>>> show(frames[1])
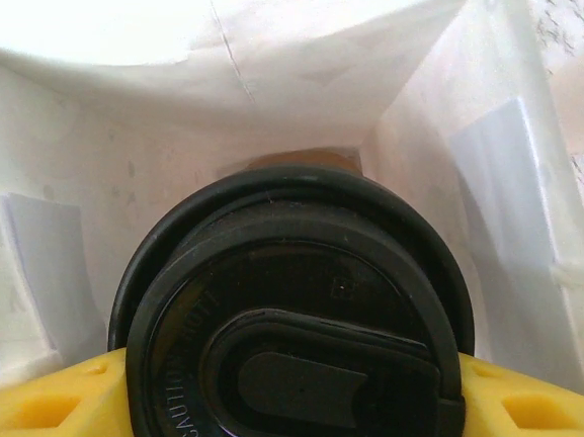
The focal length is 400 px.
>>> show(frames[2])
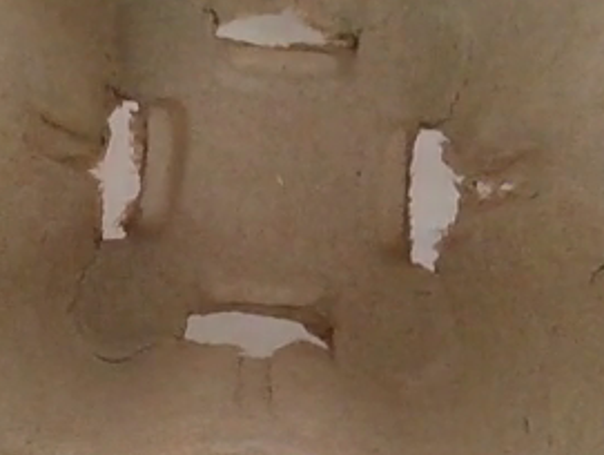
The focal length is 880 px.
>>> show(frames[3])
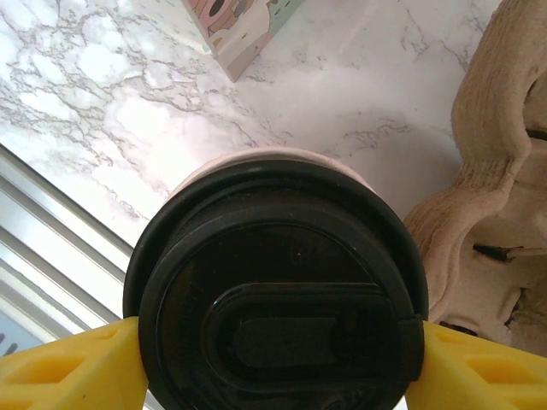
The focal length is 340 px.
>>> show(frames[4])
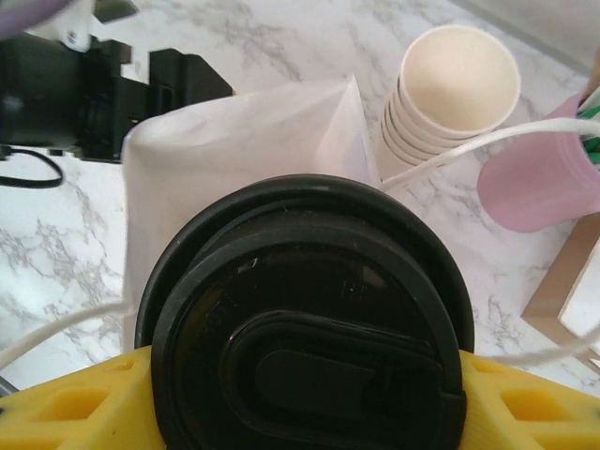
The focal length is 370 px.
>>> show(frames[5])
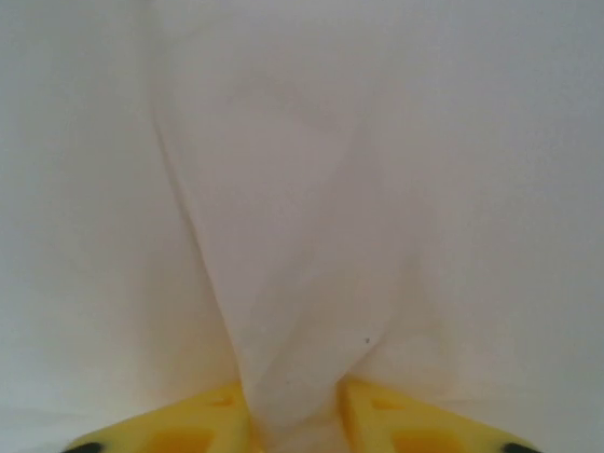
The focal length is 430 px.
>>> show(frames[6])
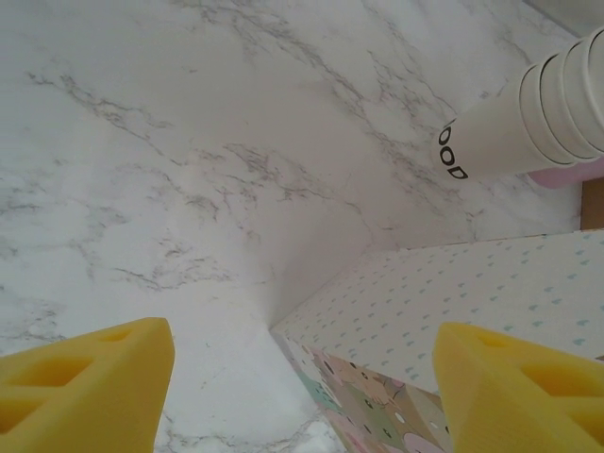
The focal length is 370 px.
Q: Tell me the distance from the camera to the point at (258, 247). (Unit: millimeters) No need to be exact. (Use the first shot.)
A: 74 millimetres
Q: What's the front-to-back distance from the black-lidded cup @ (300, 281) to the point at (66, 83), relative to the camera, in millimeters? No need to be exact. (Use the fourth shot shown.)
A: 105 millimetres
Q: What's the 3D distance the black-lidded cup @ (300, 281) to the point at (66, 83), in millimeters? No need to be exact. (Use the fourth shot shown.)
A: 180 millimetres
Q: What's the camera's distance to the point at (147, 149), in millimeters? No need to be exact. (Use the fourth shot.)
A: 191 millimetres
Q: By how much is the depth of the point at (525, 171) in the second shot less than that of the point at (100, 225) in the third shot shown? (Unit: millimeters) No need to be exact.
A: 113 millimetres
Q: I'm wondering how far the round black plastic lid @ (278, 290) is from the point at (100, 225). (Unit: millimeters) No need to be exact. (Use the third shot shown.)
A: 186 millimetres
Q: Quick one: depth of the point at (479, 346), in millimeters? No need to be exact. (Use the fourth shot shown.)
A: 415 millimetres
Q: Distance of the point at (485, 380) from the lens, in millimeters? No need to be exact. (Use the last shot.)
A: 70 millimetres
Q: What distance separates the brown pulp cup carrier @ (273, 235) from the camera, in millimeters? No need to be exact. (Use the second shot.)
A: 126 millimetres
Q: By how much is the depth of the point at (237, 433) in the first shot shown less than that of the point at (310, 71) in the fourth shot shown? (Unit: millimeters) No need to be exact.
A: 406 millimetres
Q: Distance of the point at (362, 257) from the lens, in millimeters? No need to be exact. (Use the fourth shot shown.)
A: 79 millimetres
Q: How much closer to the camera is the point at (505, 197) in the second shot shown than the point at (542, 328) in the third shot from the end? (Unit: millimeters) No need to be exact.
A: 292 millimetres
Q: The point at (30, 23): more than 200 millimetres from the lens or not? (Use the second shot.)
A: nope
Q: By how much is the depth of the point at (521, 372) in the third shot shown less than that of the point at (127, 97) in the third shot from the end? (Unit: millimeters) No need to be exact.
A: 122 millimetres
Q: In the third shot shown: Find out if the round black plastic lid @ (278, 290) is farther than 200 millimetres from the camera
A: nope
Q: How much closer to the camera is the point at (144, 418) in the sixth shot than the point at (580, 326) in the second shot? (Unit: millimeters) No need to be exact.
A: 21 millimetres
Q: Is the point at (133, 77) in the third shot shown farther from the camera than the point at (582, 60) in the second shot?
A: yep
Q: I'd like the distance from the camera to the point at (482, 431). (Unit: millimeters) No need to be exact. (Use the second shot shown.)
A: 104 millimetres
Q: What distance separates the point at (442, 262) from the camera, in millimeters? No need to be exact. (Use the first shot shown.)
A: 86 millimetres
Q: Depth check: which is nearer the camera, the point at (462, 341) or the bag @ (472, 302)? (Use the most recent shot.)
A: the point at (462, 341)
